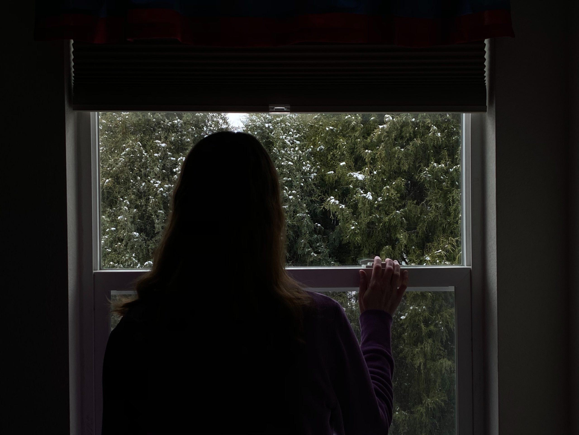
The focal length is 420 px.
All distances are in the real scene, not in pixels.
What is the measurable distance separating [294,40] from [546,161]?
2.88 ft

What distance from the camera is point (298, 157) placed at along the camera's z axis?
4.66 feet

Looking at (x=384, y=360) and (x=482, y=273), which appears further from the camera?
(x=482, y=273)

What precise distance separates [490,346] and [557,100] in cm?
81

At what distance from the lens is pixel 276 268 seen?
2.94ft

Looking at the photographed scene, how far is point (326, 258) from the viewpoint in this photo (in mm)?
1430

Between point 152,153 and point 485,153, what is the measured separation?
43.5 inches

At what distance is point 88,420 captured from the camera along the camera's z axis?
4.53 ft

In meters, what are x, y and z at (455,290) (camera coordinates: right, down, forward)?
(0.56, 0.25, 1.42)

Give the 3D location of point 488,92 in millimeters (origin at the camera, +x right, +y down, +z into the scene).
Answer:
(642, -403, 1366)

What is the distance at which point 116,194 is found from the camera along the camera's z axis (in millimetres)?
1421

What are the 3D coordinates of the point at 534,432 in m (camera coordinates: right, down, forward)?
(0.76, 0.67, 1.33)

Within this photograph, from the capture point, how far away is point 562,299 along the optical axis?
1.34m

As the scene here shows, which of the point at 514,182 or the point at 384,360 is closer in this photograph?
the point at 384,360

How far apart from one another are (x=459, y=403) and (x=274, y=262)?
3.13 feet

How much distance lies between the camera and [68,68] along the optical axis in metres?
1.33

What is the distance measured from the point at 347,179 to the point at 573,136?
709 millimetres

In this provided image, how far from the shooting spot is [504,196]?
52.7 inches

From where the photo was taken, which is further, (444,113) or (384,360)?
(444,113)

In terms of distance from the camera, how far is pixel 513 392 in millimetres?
1326

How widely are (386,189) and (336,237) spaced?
23cm
